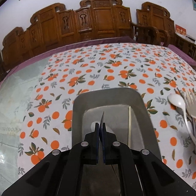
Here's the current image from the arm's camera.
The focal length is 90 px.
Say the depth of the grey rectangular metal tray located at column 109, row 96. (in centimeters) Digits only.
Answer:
19
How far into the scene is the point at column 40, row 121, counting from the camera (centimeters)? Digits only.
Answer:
20
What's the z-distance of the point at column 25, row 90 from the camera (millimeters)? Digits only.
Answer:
309
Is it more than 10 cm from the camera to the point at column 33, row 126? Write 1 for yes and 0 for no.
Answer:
1
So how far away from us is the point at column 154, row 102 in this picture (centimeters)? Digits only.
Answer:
21
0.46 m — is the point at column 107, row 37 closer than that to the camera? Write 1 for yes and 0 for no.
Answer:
0
